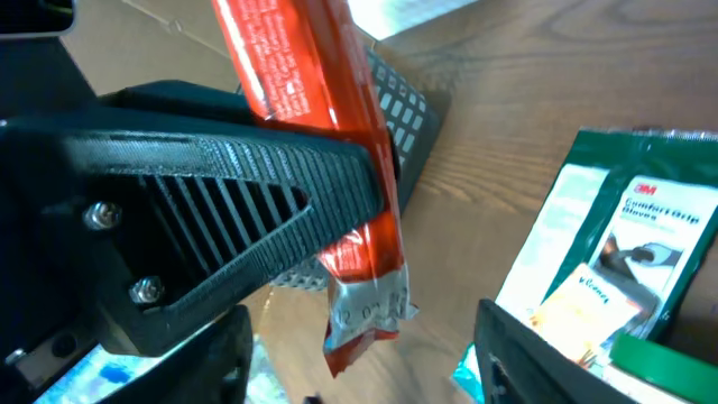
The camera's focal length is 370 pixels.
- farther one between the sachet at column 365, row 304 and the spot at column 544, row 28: The spot at column 544, row 28.
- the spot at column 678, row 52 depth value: 13.2 inches.
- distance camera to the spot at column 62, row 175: 3.0 inches.
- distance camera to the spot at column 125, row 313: 3.5 inches.
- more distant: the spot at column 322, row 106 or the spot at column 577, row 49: The spot at column 577, row 49.
